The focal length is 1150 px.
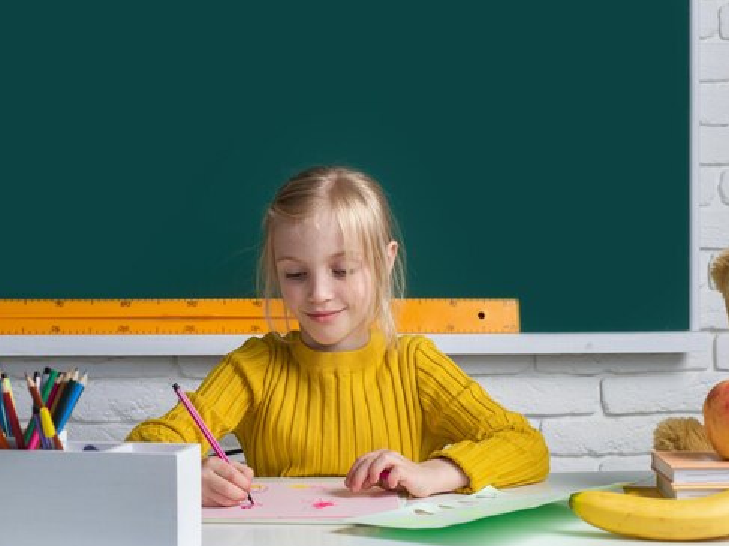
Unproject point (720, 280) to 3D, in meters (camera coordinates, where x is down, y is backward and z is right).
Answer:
(0.01, -1.35, 0.41)

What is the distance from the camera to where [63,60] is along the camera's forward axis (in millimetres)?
2067

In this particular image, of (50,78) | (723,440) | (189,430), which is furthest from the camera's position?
(50,78)

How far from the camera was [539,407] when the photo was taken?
2078mm

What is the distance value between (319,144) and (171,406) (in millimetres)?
541

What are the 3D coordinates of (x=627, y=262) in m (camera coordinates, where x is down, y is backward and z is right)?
(-0.02, -2.09, 0.48)

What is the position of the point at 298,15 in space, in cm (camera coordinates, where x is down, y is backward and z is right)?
(-47, -208, -12)

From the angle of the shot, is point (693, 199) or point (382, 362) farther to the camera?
point (693, 199)

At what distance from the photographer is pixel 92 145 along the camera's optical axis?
2064 millimetres

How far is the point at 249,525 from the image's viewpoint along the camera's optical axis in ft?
3.57

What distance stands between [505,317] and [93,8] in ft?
3.06

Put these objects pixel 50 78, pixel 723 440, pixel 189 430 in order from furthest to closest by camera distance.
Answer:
pixel 50 78 > pixel 189 430 > pixel 723 440

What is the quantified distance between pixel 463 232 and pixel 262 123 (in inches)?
16.3

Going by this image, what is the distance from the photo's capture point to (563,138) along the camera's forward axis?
6.88ft

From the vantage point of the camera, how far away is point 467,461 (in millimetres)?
1291

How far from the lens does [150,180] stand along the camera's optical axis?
2.07 meters

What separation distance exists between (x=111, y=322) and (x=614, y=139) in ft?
3.18

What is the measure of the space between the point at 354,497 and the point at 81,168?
108 centimetres

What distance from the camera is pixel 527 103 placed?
6.87 feet

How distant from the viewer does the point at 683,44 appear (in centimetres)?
210

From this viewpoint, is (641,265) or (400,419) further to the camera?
(641,265)

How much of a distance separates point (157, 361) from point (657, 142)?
988 millimetres

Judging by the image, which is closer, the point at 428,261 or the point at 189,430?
the point at 189,430
